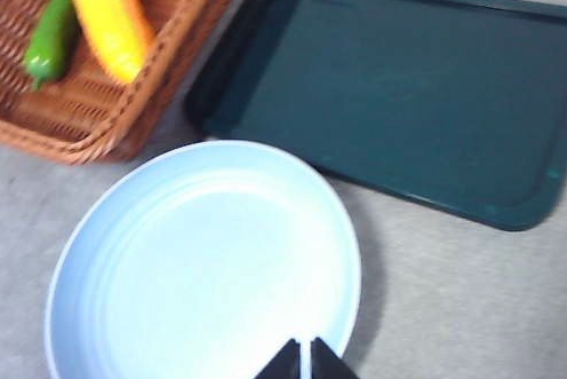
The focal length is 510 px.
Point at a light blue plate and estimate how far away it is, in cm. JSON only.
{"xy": [218, 253], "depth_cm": 34.2}
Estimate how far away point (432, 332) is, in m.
0.286
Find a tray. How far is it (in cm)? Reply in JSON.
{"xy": [442, 99], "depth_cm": 34.2}
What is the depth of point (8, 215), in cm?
40.2
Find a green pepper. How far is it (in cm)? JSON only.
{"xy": [56, 34], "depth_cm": 42.1}
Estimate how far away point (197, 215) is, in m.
0.358
